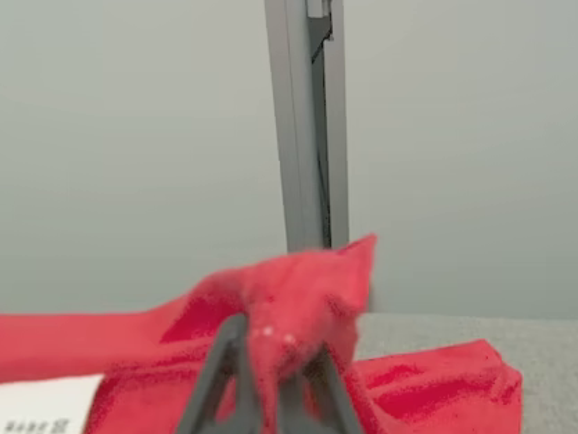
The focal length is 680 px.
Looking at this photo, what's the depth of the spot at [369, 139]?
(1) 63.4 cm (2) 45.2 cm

1

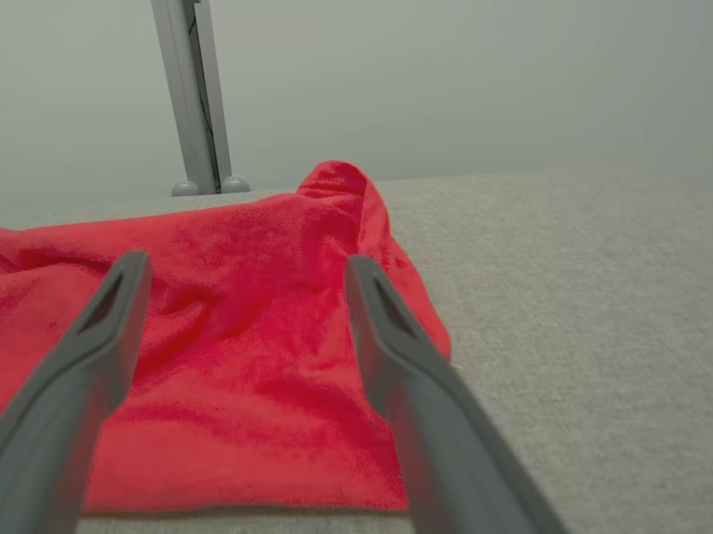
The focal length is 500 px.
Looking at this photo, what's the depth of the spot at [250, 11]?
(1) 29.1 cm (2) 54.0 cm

2

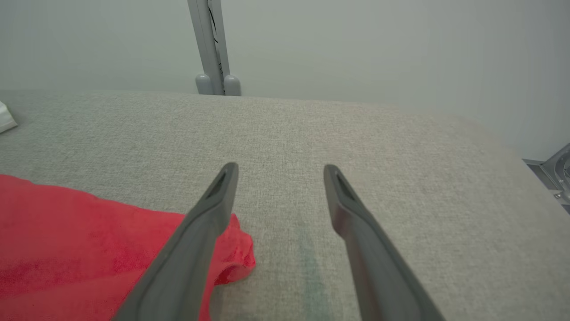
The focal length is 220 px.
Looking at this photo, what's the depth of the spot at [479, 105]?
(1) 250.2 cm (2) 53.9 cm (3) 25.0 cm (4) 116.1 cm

2

